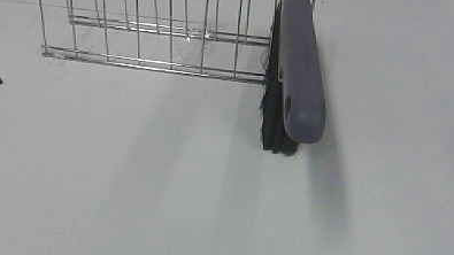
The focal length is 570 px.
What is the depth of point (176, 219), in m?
0.488
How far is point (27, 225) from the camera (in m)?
0.476
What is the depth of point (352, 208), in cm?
50.8
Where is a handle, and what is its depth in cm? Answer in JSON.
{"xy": [305, 109], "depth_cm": 38.2}
